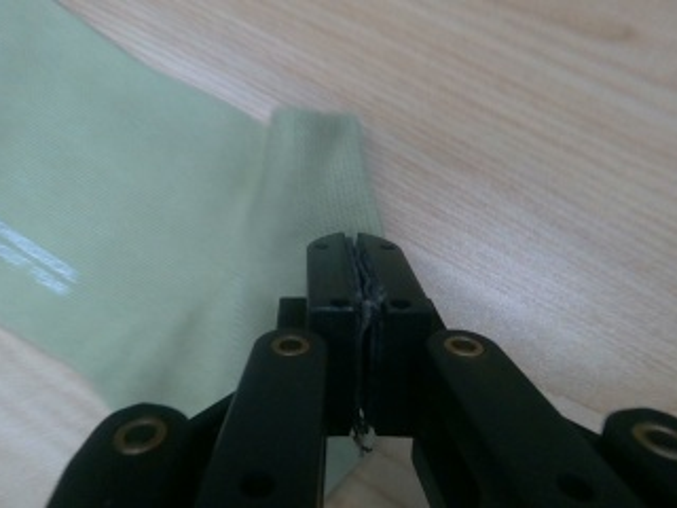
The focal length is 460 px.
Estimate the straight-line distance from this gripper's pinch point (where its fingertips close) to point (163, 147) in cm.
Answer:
5.6

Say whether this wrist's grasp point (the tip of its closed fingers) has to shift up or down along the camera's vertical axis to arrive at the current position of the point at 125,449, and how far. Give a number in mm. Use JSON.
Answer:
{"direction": "down", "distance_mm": 17}

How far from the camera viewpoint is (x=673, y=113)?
0.511 ft

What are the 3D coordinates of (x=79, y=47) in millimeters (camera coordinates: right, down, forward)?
(-80, -64, 136)

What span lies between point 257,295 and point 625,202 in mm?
116

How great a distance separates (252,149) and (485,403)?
8.4cm

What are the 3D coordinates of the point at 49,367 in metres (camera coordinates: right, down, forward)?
(-0.070, 0.028, 0.107)

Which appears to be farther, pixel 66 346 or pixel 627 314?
pixel 627 314

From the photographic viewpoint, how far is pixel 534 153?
0.15m

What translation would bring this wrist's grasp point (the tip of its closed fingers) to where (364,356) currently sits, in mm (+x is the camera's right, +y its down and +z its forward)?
(4, 12, -30)

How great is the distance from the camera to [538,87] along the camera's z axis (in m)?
0.15

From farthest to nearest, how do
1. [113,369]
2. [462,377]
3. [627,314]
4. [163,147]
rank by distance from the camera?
1. [627,314]
2. [163,147]
3. [113,369]
4. [462,377]

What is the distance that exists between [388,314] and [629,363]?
0.09 metres

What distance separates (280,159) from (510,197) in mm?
72

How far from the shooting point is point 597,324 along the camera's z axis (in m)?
0.13

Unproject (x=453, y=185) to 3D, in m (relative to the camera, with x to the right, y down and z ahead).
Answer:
(0.034, -0.020, 0.140)

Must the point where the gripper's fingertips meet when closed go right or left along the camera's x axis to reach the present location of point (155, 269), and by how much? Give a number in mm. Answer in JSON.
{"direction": "left", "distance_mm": 41}

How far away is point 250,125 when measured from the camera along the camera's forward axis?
13.6 cm

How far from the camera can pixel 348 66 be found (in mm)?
147

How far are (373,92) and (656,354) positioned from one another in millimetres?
111

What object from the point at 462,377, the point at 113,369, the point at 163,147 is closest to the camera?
the point at 462,377

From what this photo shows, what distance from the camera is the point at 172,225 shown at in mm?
105

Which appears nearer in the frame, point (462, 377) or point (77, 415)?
point (462, 377)

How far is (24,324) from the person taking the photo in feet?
0.34

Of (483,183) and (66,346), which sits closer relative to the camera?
(66,346)

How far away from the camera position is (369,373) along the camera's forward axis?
0.273 feet

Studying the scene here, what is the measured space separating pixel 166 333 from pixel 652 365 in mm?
129
